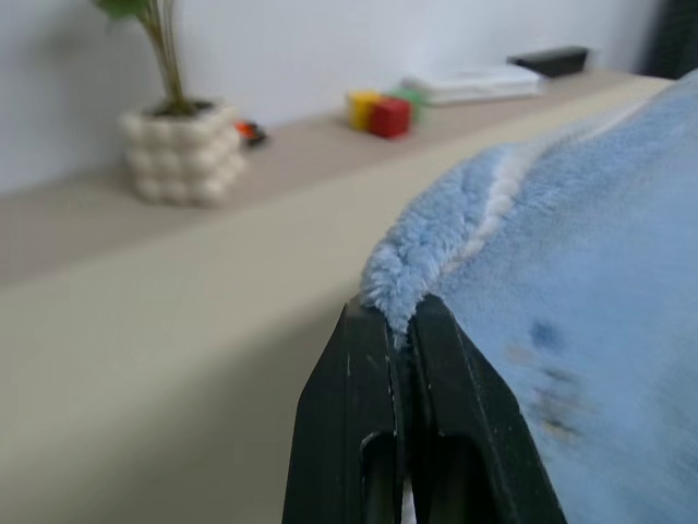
[request] What's the straight distance from point (513,409) over to point (425,246)? Use centimeters. Reply in plain English.
[reply] roughly 3.6 cm
[request] How much distance separates the camera from point (421,393)? Use centimeters. Reply in plain English.
[reply] I'd say 6.6 cm.
[request] Tell me how much more distant point (587,354) is than point (320,416). Use centimeters. Reply in plain English.
[reply] Estimated 4.0 cm.
[request] Quick one: depth of point (425,246)? Use centimeters. Reply in plain English.
[reply] It's 8.8 cm away.
[request] What's the z-distance of point (144,193) from the camera? Use centimeters. Reply in plain English.
[reply] Estimated at 42.8 cm.
